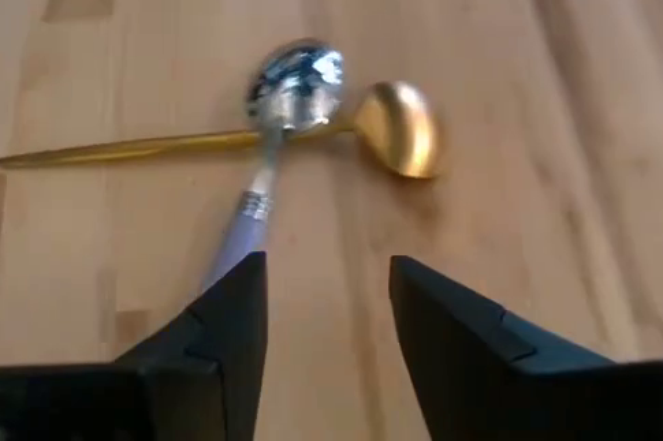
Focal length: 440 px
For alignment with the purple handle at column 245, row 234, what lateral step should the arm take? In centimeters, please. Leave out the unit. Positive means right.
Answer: -2.9
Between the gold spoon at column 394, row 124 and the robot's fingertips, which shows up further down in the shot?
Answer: the robot's fingertips
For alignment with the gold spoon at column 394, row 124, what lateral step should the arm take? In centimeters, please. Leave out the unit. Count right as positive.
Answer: +2.6
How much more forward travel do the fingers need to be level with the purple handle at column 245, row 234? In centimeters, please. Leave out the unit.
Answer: 4.4
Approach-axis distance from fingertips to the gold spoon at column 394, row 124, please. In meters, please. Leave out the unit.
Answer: 0.071
